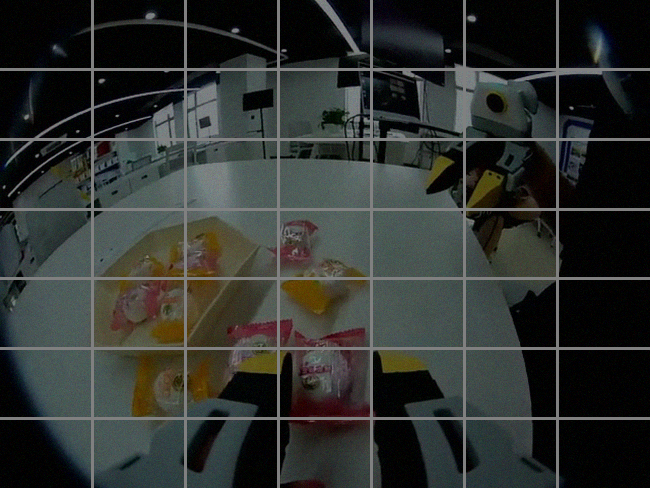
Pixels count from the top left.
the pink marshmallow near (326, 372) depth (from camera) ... 0.11 m
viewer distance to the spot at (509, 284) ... 1.18 m
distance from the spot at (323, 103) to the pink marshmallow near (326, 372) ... 4.99 m
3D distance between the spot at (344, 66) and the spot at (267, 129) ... 3.28 m
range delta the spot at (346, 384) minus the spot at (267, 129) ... -4.02 m
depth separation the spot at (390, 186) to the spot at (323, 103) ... 3.46 m
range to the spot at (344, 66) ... 1.42 m
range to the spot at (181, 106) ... 3.91 m
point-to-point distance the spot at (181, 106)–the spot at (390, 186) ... 6.80 m
